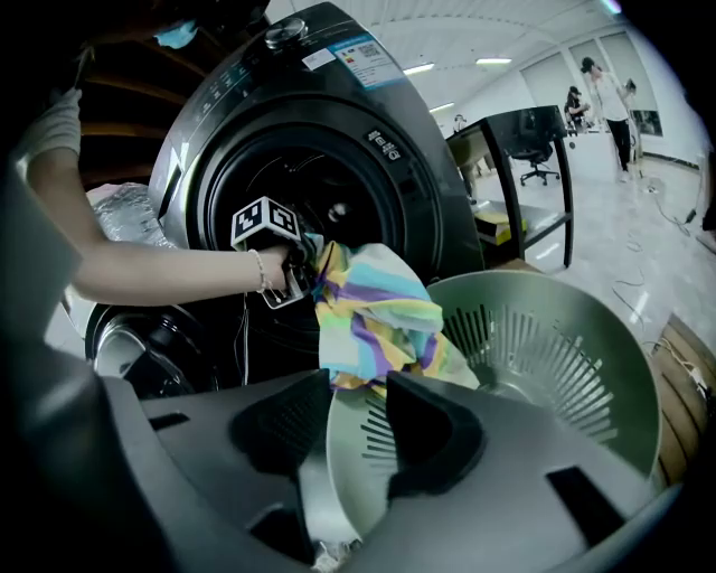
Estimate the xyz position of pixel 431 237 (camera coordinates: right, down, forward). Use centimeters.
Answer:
(11.3, -8.0, 25.3)

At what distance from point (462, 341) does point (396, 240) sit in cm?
24.7

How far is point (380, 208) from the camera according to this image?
9.53 inches

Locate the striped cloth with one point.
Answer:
(374, 318)

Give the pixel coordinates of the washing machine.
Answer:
(337, 112)

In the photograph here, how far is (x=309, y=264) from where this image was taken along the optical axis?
0.902 ft

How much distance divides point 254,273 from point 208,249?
0.655 feet

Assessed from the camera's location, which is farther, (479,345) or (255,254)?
(479,345)

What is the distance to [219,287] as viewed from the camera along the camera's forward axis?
16.7 centimetres

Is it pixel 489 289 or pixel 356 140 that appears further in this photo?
pixel 489 289

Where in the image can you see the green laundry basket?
[559, 346]

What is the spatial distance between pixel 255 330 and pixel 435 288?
416mm

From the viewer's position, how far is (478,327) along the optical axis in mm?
274

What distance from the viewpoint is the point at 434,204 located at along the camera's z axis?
224 mm

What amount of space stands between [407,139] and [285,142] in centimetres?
17.3

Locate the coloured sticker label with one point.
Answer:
[367, 60]

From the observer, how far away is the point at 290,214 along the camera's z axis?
9.90 inches

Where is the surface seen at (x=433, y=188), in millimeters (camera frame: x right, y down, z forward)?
(105, -143, 212)

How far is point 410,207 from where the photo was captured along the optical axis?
0.768ft

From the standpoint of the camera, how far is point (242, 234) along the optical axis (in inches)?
7.87

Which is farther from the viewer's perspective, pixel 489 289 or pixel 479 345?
pixel 479 345
